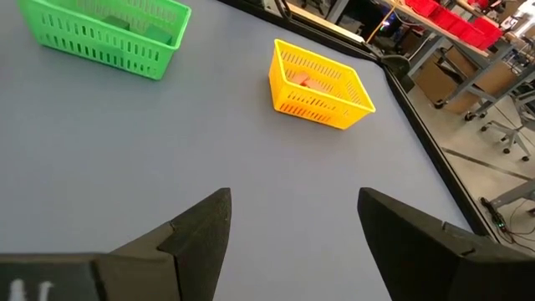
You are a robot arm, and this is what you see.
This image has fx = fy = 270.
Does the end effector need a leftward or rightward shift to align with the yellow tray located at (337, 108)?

Right.

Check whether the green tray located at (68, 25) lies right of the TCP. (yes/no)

No.

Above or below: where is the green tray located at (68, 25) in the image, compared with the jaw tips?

Above.

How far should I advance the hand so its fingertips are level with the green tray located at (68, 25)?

19.4 cm.

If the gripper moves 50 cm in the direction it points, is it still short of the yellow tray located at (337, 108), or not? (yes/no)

No.

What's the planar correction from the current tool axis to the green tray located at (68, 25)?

Left by 20.7 cm, then up by 8.0 cm.

